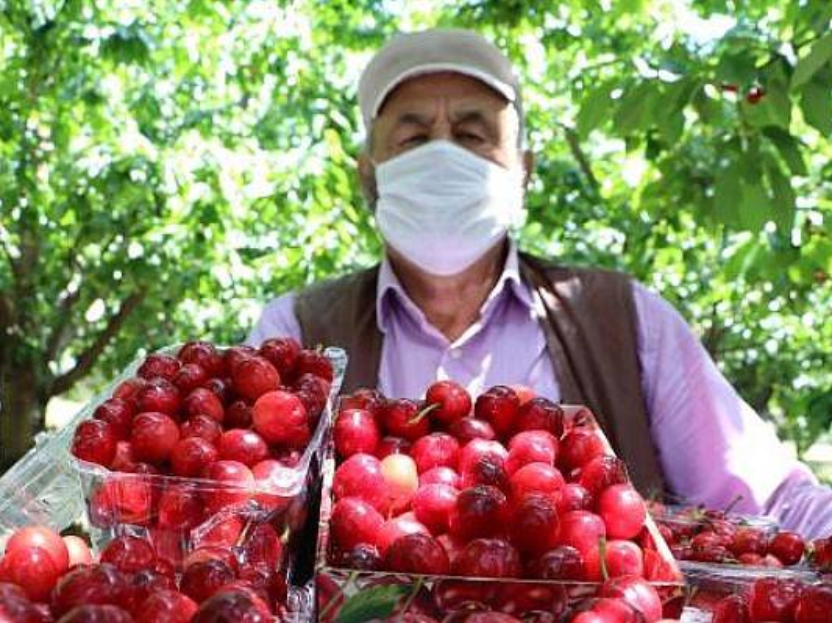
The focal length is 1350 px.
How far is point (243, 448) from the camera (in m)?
0.643
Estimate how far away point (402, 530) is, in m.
0.603
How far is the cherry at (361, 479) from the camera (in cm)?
63.7
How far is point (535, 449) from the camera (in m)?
0.671
